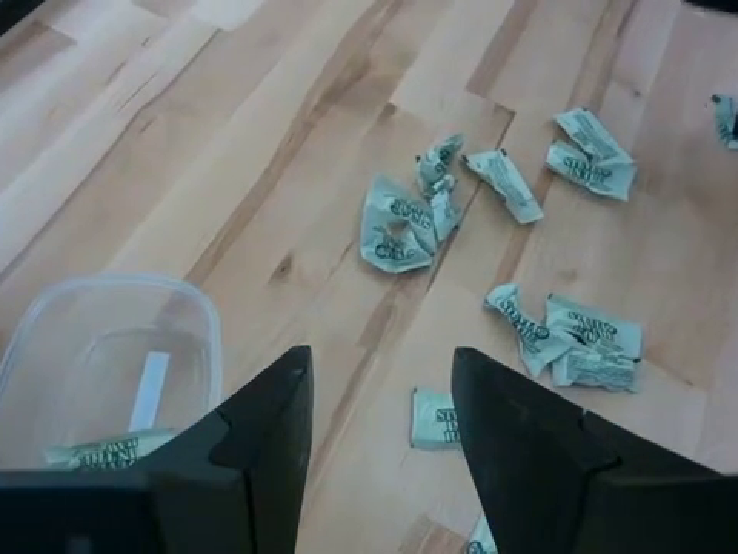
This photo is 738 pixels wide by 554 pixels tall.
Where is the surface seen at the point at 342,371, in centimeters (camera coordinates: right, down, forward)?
(-1.6, 5.3, 27.9)

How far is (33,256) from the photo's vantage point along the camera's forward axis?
282 mm

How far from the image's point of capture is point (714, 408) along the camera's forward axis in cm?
30.0

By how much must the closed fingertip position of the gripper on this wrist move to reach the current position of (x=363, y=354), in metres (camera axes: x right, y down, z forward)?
(-0.007, 0.024, 0.175)

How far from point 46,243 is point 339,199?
0.181 m

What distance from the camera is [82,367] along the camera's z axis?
26.0 centimetres

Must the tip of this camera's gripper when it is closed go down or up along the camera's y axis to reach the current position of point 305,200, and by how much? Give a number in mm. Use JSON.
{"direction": "up", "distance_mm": 69}

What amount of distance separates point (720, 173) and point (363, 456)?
334mm

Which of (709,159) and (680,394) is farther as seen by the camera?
(709,159)

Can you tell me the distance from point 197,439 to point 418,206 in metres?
0.274

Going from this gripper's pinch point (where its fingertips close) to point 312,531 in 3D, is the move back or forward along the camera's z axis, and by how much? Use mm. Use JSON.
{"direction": "forward", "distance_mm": 133}

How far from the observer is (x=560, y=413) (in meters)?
0.075

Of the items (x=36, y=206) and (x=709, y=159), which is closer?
(x=36, y=206)

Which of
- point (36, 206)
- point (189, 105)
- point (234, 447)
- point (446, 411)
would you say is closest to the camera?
point (234, 447)

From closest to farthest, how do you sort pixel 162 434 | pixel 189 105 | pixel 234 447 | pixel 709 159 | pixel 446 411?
1. pixel 234 447
2. pixel 162 434
3. pixel 446 411
4. pixel 189 105
5. pixel 709 159

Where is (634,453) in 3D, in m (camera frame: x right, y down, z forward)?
(0.033, 0.022, 0.064)

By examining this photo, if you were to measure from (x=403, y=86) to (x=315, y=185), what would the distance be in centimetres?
11.2

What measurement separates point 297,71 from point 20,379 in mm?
272

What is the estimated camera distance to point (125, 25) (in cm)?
36.7

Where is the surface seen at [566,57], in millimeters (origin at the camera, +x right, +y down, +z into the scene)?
(159, -177, 412)

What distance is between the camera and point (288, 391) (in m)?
0.081

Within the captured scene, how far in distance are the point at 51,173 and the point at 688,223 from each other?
0.428 m

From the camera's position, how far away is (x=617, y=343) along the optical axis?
0.306 meters

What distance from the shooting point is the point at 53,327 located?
267mm

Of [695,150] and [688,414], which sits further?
[695,150]

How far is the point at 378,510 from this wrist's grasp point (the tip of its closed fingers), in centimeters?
17.3

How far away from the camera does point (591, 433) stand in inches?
2.73
